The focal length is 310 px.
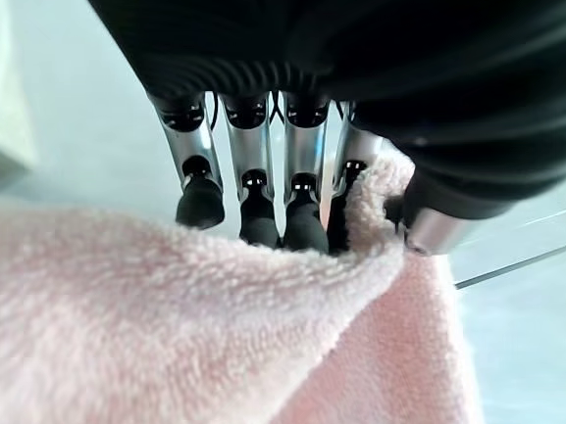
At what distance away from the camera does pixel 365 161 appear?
0.424 feet

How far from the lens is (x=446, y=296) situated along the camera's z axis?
0.128 meters

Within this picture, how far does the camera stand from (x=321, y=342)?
9.6cm

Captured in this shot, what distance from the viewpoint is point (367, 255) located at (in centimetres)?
11.2

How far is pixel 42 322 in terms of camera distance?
0.067 meters

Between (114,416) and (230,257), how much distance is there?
5.0 cm

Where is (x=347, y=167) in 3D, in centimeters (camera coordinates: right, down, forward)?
(2.8, -1.9, 13.3)

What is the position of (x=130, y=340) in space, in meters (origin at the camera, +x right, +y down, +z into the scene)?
(-0.039, 0.033, 0.077)

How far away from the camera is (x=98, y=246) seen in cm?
6.5

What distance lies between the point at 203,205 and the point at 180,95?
0.050 meters

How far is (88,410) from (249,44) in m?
0.094

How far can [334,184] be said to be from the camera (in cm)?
14.6

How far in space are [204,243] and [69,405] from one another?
0.161ft

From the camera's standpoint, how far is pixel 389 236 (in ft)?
0.367

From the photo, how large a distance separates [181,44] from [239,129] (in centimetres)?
7.0

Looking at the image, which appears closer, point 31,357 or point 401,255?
point 31,357

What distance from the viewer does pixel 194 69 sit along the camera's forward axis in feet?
0.275

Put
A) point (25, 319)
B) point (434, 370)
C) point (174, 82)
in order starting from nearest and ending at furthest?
point (25, 319) < point (174, 82) < point (434, 370)

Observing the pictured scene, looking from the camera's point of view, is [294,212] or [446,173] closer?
[446,173]

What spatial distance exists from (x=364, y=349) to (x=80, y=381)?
0.359 ft

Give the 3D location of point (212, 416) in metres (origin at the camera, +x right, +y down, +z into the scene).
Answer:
(-0.020, 0.057, 0.082)

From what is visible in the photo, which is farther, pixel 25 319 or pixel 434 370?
pixel 434 370

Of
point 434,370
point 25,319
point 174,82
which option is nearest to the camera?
point 25,319
